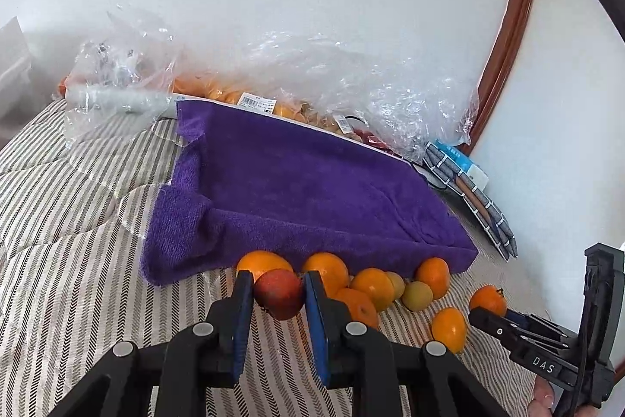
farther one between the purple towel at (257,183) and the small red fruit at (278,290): purple towel
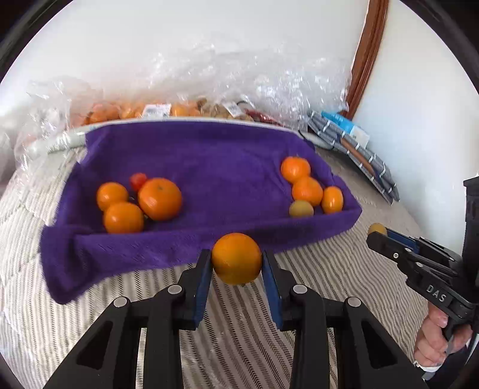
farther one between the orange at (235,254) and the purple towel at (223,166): purple towel
